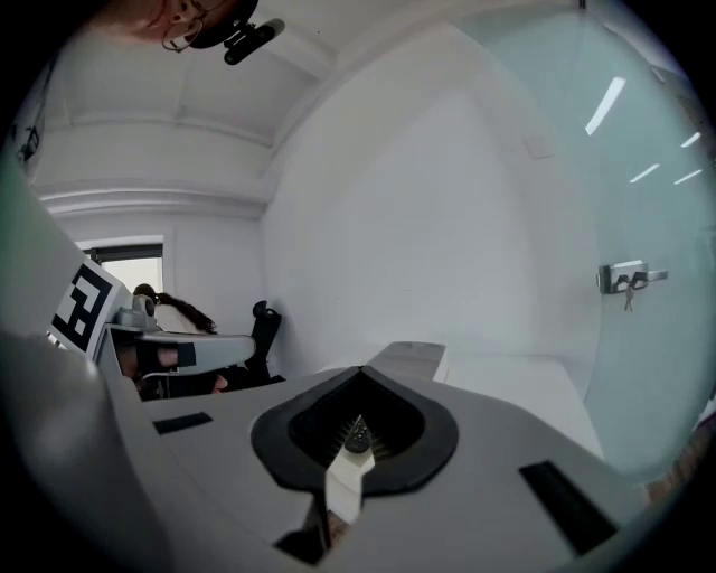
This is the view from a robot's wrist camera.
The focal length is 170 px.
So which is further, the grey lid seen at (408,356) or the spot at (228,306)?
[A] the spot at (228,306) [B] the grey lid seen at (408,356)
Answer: [A] the spot at (228,306)
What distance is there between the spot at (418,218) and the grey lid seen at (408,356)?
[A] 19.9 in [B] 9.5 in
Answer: [A] 19.9 in
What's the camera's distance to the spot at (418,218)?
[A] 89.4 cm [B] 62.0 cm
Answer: [B] 62.0 cm
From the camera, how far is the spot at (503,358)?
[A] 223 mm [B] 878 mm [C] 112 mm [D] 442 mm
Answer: [D] 442 mm
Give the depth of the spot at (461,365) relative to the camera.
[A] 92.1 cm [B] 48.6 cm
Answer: [B] 48.6 cm
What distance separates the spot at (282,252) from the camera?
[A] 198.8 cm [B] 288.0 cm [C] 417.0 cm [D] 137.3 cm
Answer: [D] 137.3 cm
